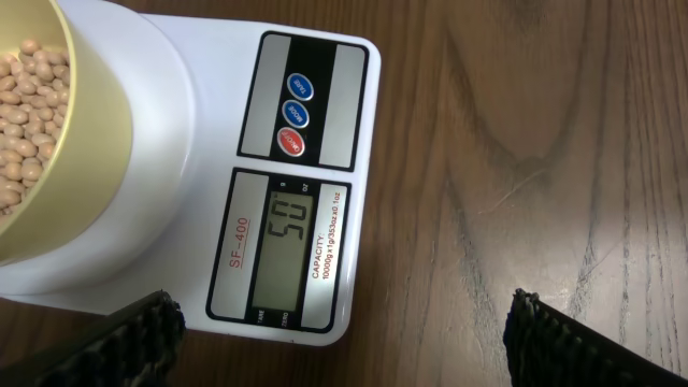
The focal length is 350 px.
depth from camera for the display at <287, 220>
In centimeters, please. 16.0 centimeters
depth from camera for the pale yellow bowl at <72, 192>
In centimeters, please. 11.5 centimeters
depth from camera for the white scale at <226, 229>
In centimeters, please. 15.8 centimeters
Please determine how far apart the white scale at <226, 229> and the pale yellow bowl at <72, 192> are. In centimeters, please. 5.9 centimeters
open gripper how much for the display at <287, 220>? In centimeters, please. 2.0 centimeters
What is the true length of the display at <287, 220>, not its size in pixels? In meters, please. 0.052 meters
